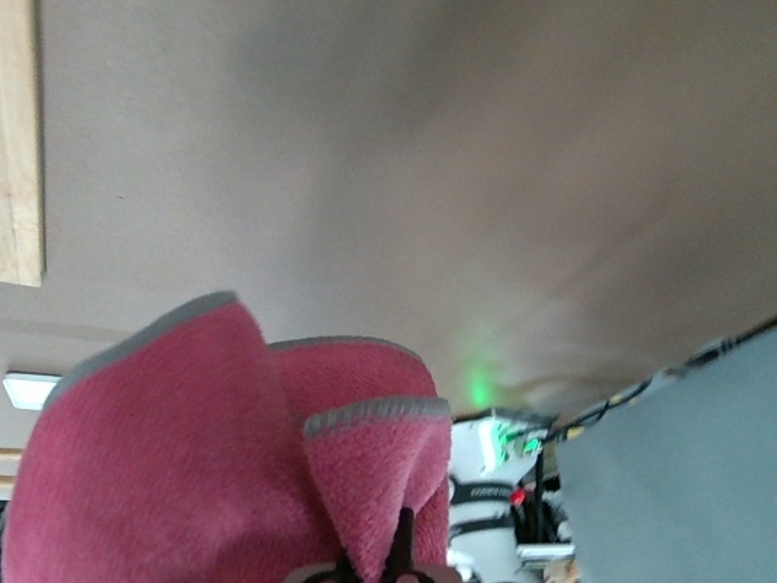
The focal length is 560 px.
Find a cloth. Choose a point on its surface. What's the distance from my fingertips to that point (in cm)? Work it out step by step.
Where the fingertips would meet: at (382, 534), depth ≈ 16.4 cm
Cloth: at (205, 457), depth ≈ 15.0 cm
Ahead = object depth - fingertip depth = 15.0 - 16.4 = -1.4 cm
Right of the fingertips ≈ -4.7 cm
Down from the fingertips ≈ -2.6 cm
Distance = √(ahead² + right² + down²) = √((-1.4)² + (-4.7)² + (-2.6)²) = 5.6 cm
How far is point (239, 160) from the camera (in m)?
0.434
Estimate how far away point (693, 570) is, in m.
0.955
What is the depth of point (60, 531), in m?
0.143
